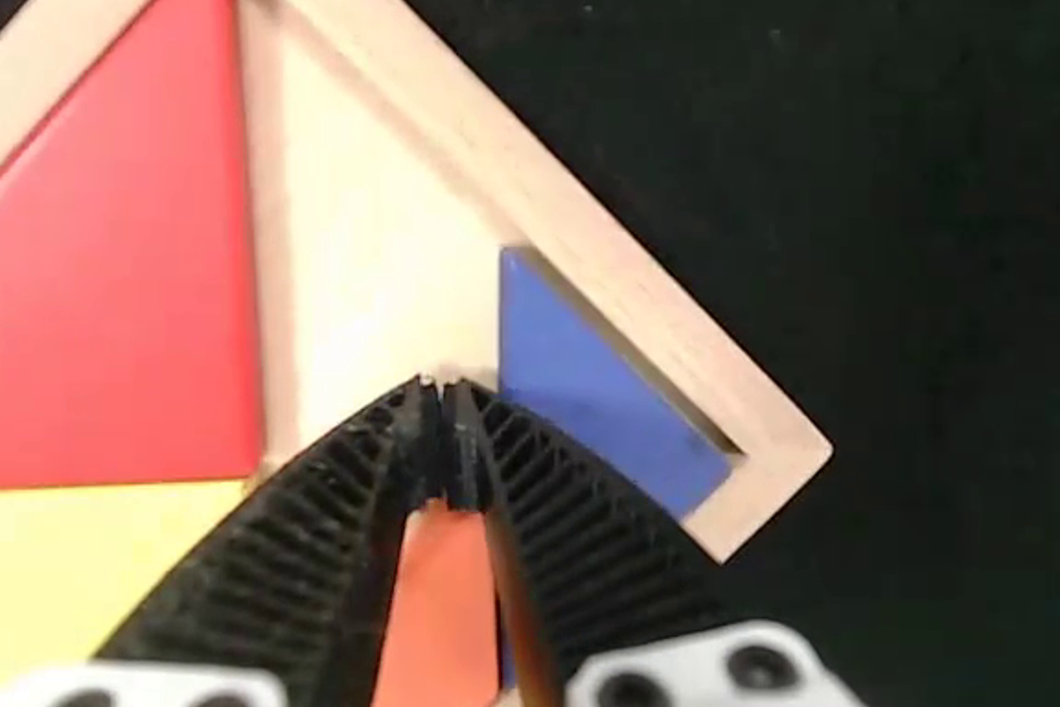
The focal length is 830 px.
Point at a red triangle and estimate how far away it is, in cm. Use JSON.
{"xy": [92, 324], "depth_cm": 11.5}
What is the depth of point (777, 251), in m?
0.132
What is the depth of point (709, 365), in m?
0.129
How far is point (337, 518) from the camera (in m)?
0.098
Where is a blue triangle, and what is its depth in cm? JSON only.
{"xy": [562, 370], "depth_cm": 12.7}
